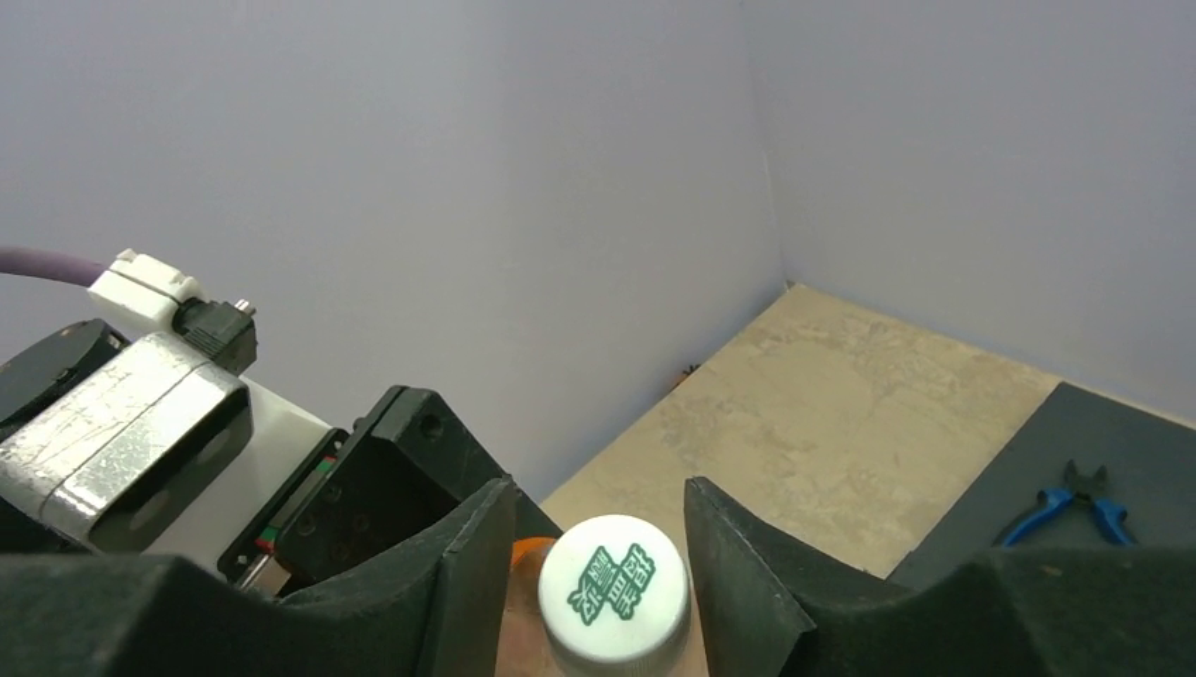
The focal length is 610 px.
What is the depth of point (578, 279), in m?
0.706
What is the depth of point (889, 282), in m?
0.763
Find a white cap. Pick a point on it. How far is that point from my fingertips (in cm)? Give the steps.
Where the fingertips would meet: pixel (599, 496), depth ≈ 14.6 cm
White cap: pixel (612, 574), depth ≈ 11.9 cm
Ahead = object depth − fingertip depth = 11.9 − 14.6 = -2.7 cm
Right of the fingertips ≈ 0.3 cm
Down from the fingertips ≈ 0.9 cm
Distance = √(ahead² + right² + down²) = √((-2.7)² + 0.3² + 0.9²) = 2.9 cm
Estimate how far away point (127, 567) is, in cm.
3.3
